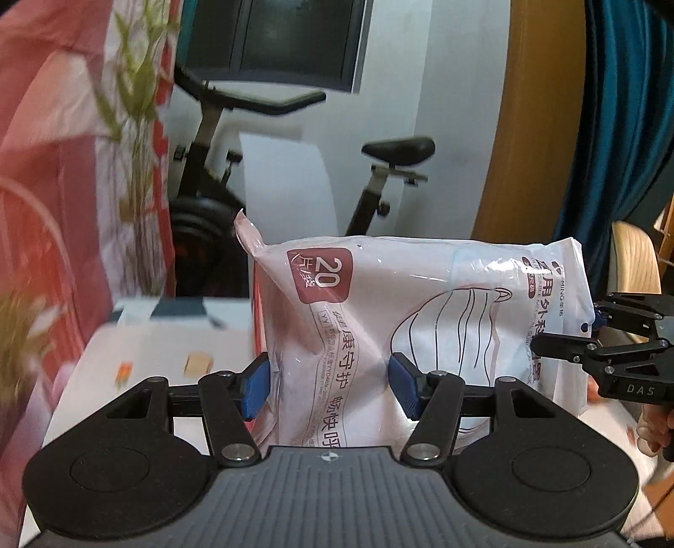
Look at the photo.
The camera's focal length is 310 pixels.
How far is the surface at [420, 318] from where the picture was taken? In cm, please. Maybe 15.0cm.
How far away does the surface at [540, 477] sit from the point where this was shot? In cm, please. Maybe 4.4cm.
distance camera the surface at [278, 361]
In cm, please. The surface at [278, 361] sits about 13.5cm away.
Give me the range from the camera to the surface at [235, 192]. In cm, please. Roughly 94.4cm.
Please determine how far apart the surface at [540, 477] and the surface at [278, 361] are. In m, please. Around 0.113m, point to point.
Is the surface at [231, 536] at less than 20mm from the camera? no
